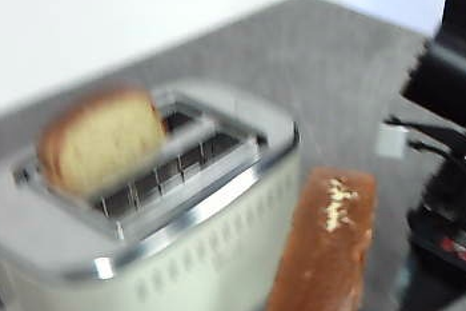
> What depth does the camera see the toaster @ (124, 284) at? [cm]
39.4 centimeters
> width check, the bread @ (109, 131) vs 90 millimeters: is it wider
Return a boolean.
false
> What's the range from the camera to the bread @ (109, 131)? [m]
0.459 meters
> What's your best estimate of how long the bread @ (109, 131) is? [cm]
9.8 centimeters
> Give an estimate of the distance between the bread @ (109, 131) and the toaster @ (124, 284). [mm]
131 millimeters
